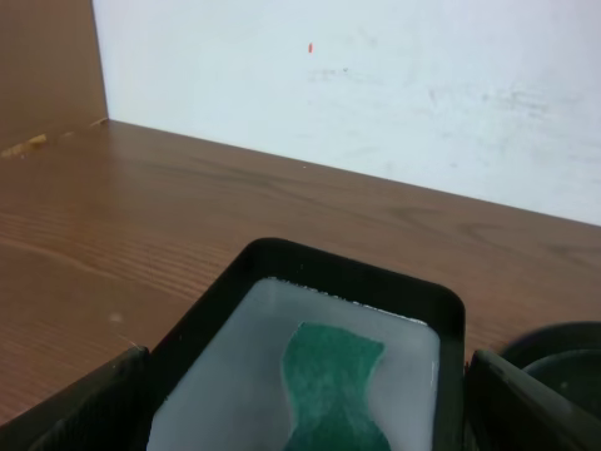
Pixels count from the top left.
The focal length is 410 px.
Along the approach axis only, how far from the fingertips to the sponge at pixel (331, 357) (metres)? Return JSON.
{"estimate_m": 0.134}
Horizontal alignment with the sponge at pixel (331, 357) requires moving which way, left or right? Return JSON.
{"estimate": "right"}
